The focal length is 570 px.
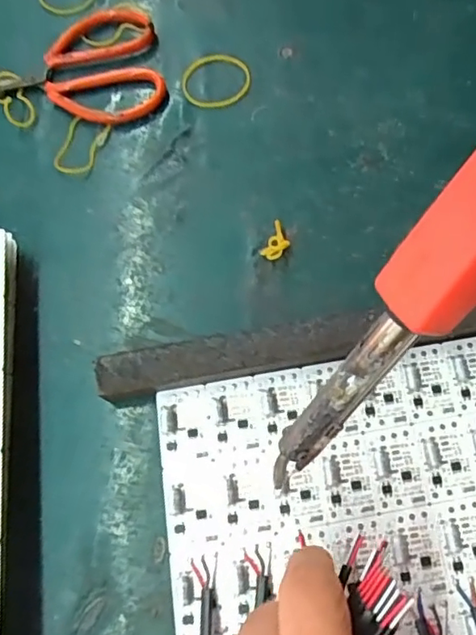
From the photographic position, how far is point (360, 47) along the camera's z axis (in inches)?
14.90

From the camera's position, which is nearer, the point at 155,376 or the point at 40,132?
the point at 155,376

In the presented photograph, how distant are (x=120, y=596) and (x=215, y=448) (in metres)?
0.08

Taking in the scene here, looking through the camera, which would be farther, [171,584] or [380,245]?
[380,245]

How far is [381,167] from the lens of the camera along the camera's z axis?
34.2 cm

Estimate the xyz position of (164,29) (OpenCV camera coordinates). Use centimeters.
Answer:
(-4.7, -19.8, 40.8)

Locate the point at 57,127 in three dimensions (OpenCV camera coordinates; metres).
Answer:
(-0.111, -0.121, 0.386)

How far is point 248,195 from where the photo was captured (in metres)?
0.35

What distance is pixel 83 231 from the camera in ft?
1.17

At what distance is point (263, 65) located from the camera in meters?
0.38

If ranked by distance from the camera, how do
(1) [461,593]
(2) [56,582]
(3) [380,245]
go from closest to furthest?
(1) [461,593] < (2) [56,582] < (3) [380,245]

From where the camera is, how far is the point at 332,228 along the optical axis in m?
0.33

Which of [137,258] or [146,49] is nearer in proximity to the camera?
[137,258]

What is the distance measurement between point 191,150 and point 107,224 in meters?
0.07

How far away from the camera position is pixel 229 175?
355 mm

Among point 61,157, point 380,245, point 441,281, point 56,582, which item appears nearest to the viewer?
point 441,281

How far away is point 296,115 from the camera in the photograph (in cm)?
36.6

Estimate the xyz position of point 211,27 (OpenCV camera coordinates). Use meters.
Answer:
(-0.015, -0.200, 0.403)

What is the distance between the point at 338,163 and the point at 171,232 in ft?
0.36

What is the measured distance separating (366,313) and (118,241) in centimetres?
15.4

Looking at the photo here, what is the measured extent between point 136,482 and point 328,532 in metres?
0.10

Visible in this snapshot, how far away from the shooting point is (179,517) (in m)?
0.28

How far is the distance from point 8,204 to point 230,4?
20.4 centimetres
